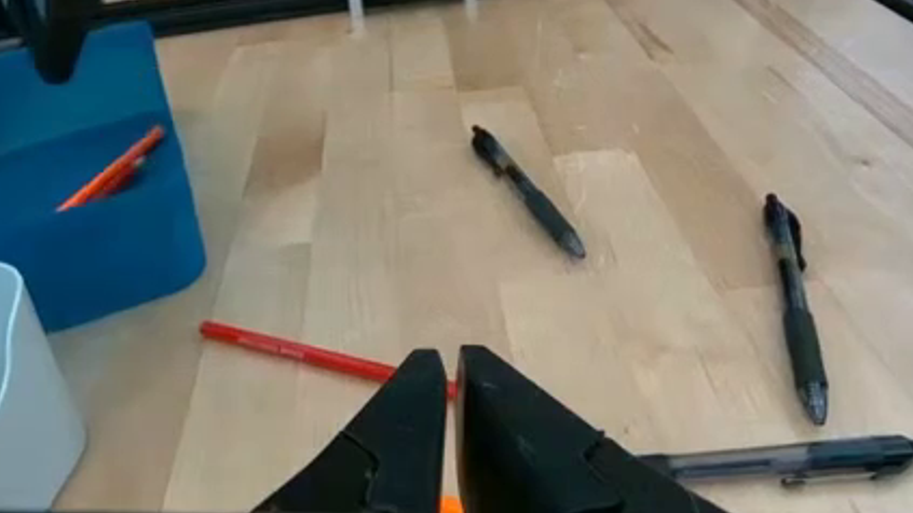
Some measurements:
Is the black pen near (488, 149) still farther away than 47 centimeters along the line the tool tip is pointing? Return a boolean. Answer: False
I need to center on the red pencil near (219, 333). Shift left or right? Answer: Left
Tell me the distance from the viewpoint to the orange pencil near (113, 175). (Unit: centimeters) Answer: 45.2 centimeters
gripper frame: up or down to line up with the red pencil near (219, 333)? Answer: Down
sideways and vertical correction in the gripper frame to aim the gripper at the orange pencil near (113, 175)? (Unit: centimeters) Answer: 18.8 centimeters left and 4.9 centimeters down
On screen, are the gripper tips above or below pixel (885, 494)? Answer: Above
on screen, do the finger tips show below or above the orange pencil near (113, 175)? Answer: Below
